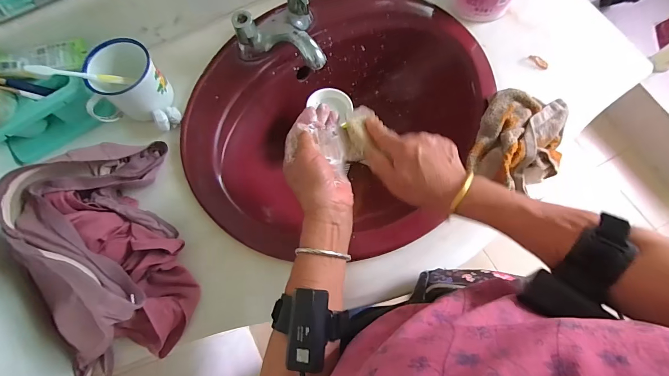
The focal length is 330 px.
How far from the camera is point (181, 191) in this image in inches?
19.43

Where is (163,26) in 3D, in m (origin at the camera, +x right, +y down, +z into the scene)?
(-0.296, -0.280, 0.560)

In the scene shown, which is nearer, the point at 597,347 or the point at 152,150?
the point at 597,347

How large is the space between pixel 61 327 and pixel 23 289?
2.58 inches

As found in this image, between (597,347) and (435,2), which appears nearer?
(597,347)

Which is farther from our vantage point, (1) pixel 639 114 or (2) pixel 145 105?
(1) pixel 639 114

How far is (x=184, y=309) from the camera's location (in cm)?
42.8

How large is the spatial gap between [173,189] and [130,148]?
86 mm

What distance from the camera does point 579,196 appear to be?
1.37 metres

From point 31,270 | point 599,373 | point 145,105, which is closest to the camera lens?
point 599,373

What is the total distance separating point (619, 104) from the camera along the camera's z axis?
1.31 m

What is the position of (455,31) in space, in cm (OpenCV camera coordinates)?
(21.0, -27.1, 57.1)

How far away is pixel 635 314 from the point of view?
260 mm

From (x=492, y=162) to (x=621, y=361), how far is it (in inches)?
13.36

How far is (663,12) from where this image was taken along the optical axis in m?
1.44

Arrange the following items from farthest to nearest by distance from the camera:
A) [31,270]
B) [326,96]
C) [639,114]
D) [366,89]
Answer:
[639,114] > [366,89] > [326,96] > [31,270]

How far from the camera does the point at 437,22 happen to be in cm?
57.9

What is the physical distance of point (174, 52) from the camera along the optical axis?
0.59m

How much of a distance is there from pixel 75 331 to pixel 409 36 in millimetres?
678

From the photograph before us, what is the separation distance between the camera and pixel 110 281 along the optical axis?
38.7 cm

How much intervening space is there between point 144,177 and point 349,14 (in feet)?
1.45

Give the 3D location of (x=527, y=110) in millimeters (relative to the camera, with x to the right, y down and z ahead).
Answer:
(292, -118, 500)

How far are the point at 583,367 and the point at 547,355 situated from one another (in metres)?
0.02
